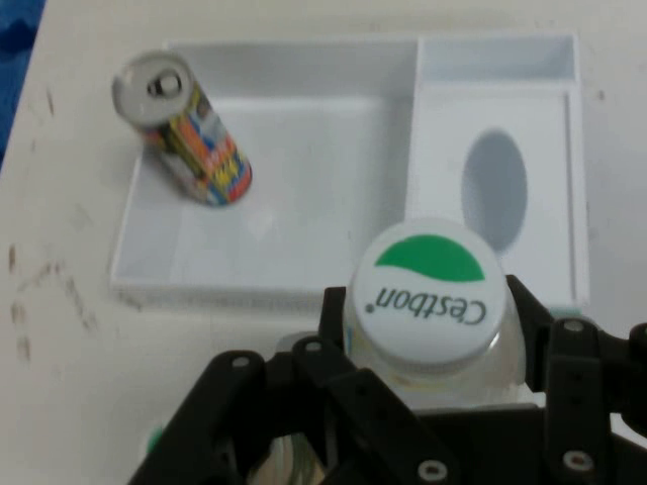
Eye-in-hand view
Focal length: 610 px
(1) How far is pixel <130, 91> from where the picture was taken?
Solution: 15.1 in
(2) What's the distance to pixel <89, 217> from the camera position?
Solution: 20.6 in
(3) Please identify which of pixel <37, 313> and pixel <203, 133> is nearest the camera.
Solution: pixel <203, 133>
